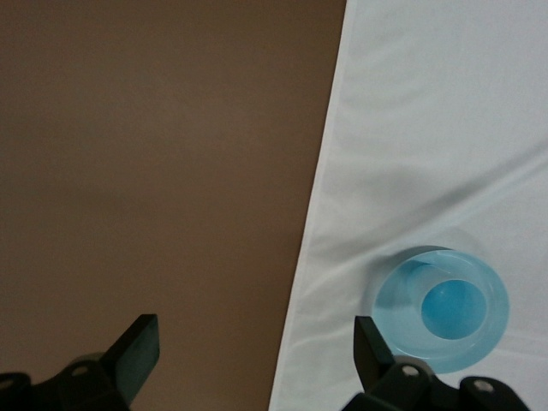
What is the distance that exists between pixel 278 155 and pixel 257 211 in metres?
0.081

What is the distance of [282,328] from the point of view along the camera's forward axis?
1.595 feet

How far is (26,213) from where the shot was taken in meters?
0.473

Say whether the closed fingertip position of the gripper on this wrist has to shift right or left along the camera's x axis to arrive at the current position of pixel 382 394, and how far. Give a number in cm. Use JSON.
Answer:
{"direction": "right", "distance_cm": 3.9}

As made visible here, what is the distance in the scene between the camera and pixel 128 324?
498mm

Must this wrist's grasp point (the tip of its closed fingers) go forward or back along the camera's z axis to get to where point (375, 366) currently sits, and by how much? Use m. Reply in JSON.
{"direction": "back", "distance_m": 0.048}

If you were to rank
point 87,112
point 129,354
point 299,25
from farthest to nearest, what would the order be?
point 87,112
point 299,25
point 129,354

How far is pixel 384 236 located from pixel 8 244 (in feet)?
1.781

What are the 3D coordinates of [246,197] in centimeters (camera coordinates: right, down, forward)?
(-4.2, -1.6, 45.4)

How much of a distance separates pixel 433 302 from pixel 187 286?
34.1 centimetres

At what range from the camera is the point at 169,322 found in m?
0.494

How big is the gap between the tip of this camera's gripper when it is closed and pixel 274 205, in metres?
0.297

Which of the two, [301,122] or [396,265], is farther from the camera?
[396,265]

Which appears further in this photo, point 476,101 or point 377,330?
point 476,101

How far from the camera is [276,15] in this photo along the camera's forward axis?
1.343 feet

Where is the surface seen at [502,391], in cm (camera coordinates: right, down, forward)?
(6.4, 5.2, 9.3)

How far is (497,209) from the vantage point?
440 millimetres

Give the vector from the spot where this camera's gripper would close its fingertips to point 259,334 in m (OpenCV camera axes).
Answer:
(-0.015, 0.123, 0.326)

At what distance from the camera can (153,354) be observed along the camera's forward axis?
0.484 feet

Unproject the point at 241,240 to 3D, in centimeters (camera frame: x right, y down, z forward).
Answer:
(-5.0, 4.3, 46.5)

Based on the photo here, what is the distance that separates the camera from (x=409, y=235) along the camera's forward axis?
0.452 meters

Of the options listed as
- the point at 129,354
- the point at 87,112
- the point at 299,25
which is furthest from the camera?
the point at 87,112

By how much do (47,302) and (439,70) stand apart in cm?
63.9

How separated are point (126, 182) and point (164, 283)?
0.154 metres

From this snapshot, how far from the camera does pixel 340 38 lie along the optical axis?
410 mm

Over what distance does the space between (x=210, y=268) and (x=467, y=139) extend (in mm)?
387
